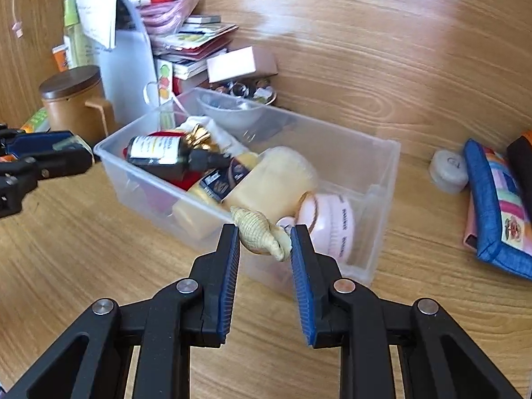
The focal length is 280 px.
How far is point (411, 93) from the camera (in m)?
0.324
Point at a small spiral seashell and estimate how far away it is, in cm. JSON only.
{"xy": [259, 233], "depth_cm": 11.9}
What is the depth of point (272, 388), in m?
0.145
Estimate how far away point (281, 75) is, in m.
0.392
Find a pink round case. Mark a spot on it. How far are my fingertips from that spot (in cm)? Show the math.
Where the fingertips would meet: pixel (264, 242), depth ≈ 12.9 cm
Pink round case: pixel (326, 219), depth ≈ 18.9 cm
Forward = object depth - fingertip depth = 18.9 - 12.9 = 6.0 cm
Right of the fingertips ≈ 4.5 cm
Down from the fingertips ≈ 0.2 cm
Distance = sqrt(forward^2 + right^2 + down^2) = sqrt(6.0^2 + 4.5^2 + 0.2^2) = 7.5 cm
